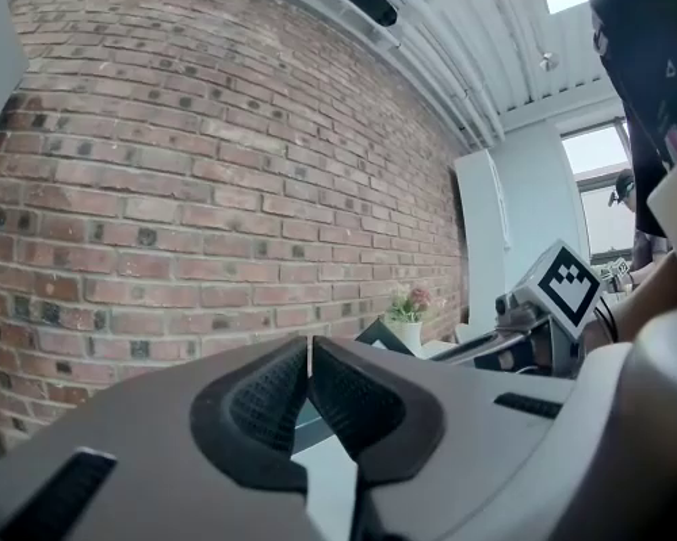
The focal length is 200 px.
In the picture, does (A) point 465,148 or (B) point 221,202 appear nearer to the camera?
(B) point 221,202

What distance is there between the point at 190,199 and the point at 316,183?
0.374 meters

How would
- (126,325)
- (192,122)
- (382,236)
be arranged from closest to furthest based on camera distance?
(126,325) → (192,122) → (382,236)

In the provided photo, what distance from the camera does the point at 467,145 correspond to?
7.421 feet

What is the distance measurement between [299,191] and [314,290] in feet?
0.974

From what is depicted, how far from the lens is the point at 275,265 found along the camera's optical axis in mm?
516

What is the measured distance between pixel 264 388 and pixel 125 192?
0.498 m

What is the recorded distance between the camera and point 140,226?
0.301 m

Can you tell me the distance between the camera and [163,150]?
311 millimetres

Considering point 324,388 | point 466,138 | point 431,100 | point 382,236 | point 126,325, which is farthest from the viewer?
point 466,138

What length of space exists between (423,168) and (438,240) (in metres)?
0.453

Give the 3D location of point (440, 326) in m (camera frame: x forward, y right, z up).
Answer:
(1.234, 0.633, -0.357)

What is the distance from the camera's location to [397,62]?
3.519ft

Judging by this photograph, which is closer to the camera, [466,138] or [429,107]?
[429,107]

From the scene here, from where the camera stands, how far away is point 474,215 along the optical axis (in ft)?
4.455

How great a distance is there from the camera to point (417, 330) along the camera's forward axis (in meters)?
0.620

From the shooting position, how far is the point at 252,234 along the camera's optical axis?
473mm

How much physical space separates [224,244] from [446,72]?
1.966 metres

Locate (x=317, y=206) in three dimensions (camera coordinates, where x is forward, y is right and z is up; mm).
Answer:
(606, -63, 198)

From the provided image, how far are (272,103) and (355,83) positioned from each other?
572 mm

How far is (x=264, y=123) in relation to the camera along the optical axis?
476 mm

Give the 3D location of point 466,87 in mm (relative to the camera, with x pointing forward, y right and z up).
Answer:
(1266, 1221, 1563)

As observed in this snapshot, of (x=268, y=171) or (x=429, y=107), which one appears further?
(x=429, y=107)
